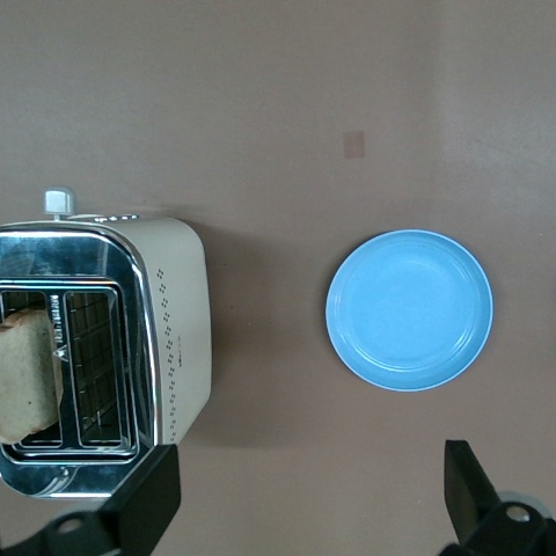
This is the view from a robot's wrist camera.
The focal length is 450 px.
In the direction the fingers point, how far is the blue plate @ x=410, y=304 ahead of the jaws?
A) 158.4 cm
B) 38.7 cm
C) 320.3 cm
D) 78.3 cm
B
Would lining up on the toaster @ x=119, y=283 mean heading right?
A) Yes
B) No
B
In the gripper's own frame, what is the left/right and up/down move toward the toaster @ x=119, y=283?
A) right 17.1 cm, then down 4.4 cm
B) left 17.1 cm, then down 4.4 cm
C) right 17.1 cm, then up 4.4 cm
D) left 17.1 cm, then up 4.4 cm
D
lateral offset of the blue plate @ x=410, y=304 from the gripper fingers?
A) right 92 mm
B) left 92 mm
A
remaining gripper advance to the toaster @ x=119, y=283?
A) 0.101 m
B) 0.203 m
B
